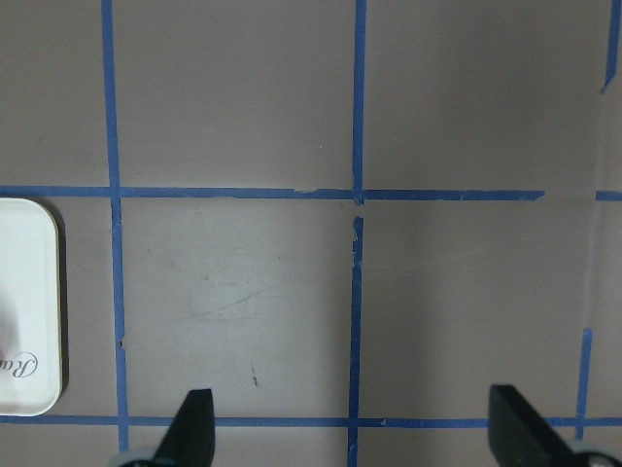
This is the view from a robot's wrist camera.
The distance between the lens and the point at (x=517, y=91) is 44.0 centimeters.
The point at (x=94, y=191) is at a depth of 44.7 centimeters.
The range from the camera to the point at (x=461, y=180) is 44.9 centimeters.
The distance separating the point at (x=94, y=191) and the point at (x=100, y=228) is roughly 3.7 centimeters.
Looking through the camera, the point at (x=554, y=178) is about 45.0 centimeters away.
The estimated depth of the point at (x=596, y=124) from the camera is 44.4 centimeters.
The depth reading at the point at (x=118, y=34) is 42.9 centimeters.
